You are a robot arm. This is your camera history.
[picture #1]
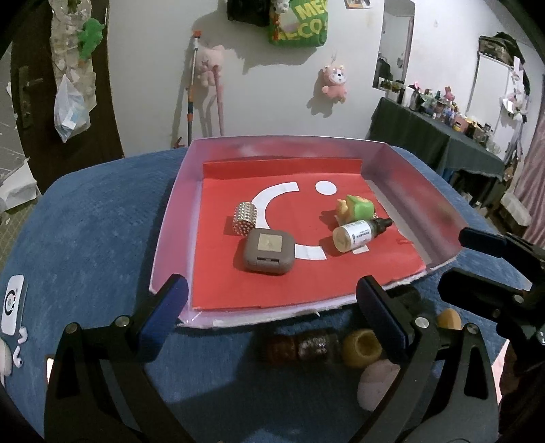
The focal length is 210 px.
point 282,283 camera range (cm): 19.0
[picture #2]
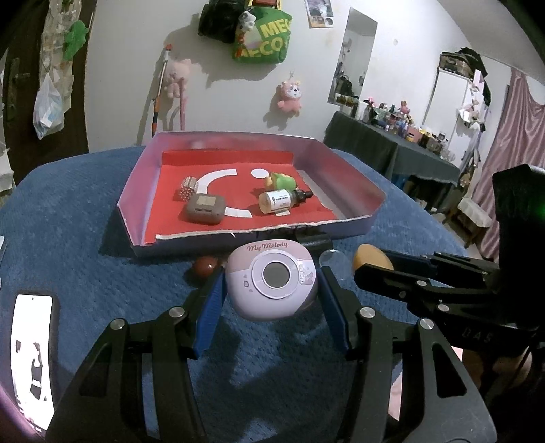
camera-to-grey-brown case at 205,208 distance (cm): 24.0
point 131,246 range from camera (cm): 16.8
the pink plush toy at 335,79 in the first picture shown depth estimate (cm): 102.0
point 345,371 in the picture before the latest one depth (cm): 13.0
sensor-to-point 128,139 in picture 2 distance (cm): 112.6
